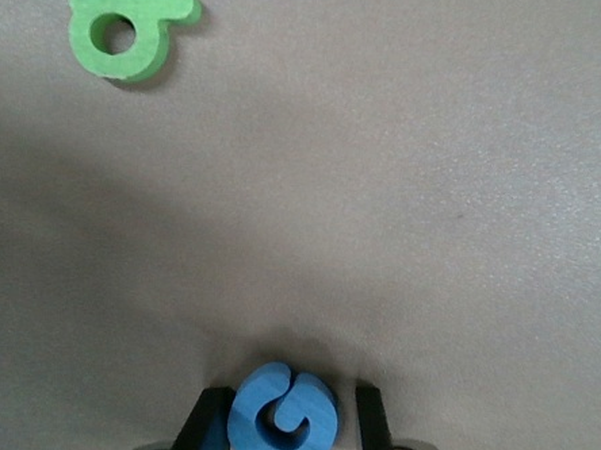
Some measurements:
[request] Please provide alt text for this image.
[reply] A gripper's black fingers on either side of a blue curled piece, with a green piece at the edge of a grey surface.
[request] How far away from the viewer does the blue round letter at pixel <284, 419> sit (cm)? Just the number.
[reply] 14.6
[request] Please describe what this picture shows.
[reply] A blue, curled, letter-like piece sits between two black gripper fingers at the bottom of the view, above a plain greyish surface, with part of a green letter-like piece visible at the upper left.
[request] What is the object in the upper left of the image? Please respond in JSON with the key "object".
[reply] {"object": "green letter-shaped piece with a round hole"}
